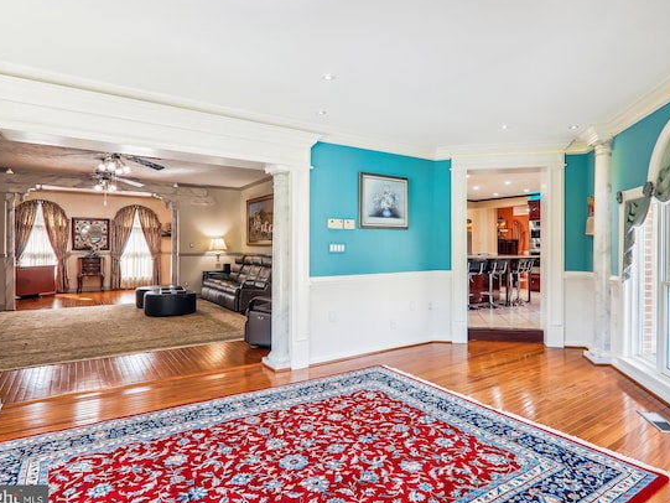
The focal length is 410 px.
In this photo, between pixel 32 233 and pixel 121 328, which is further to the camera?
pixel 32 233

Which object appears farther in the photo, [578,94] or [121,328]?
[121,328]

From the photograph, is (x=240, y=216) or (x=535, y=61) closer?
(x=535, y=61)

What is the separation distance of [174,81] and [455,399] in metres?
3.56

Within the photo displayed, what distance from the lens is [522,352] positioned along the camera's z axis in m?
5.13

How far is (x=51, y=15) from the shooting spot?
2541mm

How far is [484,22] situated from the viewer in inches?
95.9

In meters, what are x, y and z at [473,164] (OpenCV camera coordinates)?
(1.92, -1.20, 5.55)

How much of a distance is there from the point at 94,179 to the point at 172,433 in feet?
26.4

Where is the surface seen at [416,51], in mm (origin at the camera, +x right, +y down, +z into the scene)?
(574, -1397, 2829)

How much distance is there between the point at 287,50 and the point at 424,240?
3500mm

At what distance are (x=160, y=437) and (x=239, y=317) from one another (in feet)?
15.1

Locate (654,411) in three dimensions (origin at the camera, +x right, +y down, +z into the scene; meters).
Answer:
(2.64, 1.33, 3.25)

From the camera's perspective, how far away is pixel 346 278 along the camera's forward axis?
499cm

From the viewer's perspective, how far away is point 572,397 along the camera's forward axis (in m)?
3.60

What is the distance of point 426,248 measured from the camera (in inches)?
226

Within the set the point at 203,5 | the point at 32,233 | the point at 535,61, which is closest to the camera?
the point at 203,5

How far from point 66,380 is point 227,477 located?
2.66m

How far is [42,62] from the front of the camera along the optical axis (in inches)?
124

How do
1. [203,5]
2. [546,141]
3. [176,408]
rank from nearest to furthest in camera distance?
[203,5]
[176,408]
[546,141]

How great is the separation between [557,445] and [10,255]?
997 cm

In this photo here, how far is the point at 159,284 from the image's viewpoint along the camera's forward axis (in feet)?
40.4

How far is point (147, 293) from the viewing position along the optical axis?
7.90 m
